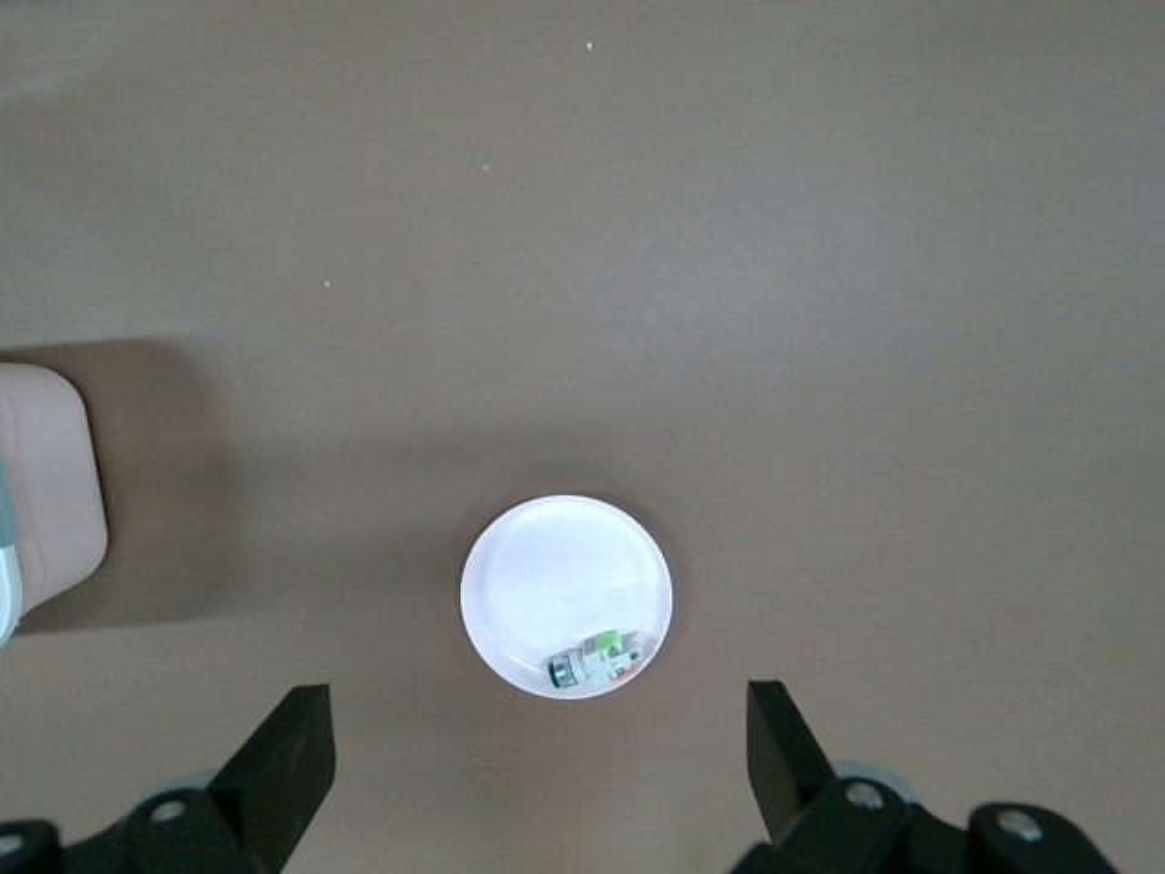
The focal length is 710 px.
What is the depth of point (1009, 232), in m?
0.574
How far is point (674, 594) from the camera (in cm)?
62.3
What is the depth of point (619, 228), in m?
0.584
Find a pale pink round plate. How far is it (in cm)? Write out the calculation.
Position in the image: (528, 574)
Edges: (461, 598), (672, 598)
Size in the image = 672 - 461 = 211 px
Real size ≈ 18.3 cm
Distance = focal length * real size / size in the image = 710 * 18.3 / 211 = 61.6 cm
